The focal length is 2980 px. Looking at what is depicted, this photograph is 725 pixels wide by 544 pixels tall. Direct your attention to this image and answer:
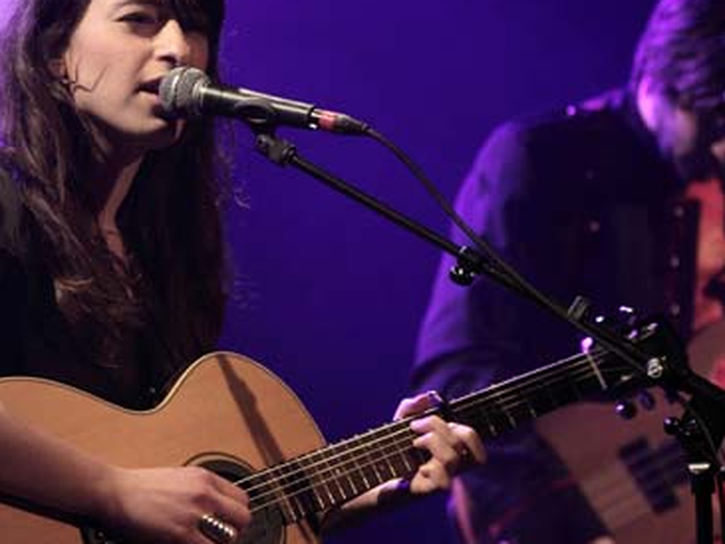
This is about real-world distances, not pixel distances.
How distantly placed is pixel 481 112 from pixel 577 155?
84 cm

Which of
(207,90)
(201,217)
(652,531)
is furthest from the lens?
(652,531)

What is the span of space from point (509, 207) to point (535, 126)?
396mm

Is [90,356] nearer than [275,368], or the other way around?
[90,356]

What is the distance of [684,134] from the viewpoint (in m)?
8.88

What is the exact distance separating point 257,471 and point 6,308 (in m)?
0.58

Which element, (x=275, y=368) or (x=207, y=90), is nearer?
(x=207, y=90)

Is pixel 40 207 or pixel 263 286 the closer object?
pixel 40 207

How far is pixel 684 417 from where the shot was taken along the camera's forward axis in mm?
5146

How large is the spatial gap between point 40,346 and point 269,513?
1.78ft

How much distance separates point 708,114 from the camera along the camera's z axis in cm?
881

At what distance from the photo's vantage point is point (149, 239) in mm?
6195

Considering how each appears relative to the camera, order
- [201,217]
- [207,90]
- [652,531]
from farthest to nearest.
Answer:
[652,531], [201,217], [207,90]

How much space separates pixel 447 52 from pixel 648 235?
1115 mm

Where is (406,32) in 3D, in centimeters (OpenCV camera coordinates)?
(14, -76, 949)

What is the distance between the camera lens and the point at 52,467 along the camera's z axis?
500 cm

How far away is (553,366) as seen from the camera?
6.06 metres

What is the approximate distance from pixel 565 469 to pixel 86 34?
3044 millimetres

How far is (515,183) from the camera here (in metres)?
8.66

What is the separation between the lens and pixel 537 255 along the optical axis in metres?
8.63

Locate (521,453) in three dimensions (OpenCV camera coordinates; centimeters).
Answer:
(45, 51, 843)

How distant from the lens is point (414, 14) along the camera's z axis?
9.51 meters

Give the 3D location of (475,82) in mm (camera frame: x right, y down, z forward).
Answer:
(367, -616, 9671)
